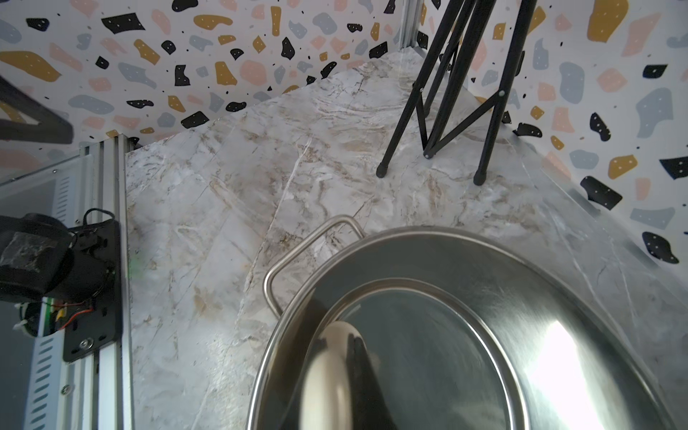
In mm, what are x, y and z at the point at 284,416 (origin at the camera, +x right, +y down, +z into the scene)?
(-42, 147, 188)

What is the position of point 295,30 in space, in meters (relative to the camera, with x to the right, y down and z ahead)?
(-0.095, -0.371, 0.526)

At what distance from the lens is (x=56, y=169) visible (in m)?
0.489

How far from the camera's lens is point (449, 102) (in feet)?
1.147

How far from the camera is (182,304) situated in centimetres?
35.7

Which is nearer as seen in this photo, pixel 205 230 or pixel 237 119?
pixel 205 230

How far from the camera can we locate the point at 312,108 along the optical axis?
20.83 inches

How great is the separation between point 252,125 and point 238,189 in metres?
0.151

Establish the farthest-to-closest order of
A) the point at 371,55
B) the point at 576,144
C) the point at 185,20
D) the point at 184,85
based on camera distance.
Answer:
the point at 371,55 > the point at 184,85 > the point at 185,20 > the point at 576,144

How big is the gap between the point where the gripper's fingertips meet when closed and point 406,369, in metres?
0.262

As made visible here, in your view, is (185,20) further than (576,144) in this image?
Yes

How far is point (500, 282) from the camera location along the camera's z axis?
22.7 centimetres

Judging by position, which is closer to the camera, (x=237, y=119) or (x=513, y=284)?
(x=513, y=284)

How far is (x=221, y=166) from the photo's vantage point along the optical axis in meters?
0.470

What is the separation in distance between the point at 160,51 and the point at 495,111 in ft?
1.913

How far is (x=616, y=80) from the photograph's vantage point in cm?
33.4

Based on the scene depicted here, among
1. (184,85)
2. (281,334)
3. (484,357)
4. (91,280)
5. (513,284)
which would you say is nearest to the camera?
(281,334)

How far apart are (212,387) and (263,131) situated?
1.370ft

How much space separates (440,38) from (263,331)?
0.402 meters

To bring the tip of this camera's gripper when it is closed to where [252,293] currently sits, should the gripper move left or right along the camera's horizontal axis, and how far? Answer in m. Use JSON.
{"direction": "left", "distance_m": 0.129}

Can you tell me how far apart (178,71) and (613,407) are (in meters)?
0.725

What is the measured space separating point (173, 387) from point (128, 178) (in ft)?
1.229

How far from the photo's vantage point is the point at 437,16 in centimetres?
55.0

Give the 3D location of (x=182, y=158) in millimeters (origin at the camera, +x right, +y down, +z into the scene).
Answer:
(-315, -103, 486)

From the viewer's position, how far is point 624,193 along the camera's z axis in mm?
372

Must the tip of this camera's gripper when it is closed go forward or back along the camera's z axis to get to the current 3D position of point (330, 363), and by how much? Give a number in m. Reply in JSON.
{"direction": "back", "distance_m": 0.018}

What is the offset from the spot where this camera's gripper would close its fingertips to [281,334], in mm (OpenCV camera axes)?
(-43, 33, 84)
